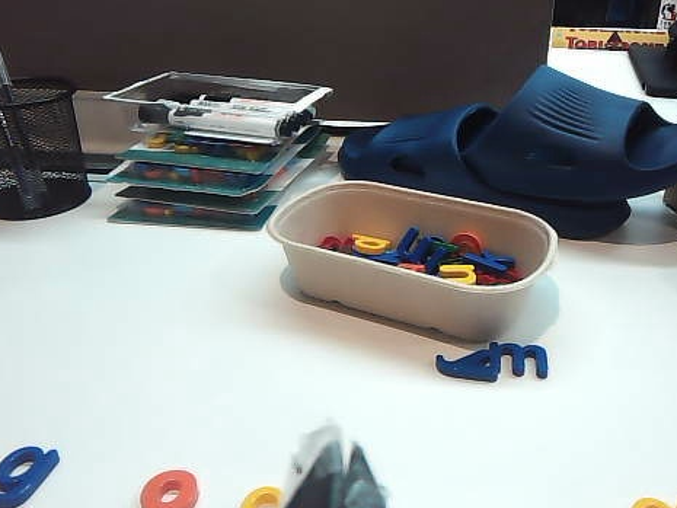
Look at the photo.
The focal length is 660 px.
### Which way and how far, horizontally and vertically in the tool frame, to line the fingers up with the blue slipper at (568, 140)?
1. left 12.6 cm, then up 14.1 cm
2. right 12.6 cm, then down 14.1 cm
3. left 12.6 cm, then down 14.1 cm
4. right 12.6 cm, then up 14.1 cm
2.

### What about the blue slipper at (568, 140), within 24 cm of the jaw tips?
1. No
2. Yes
1.

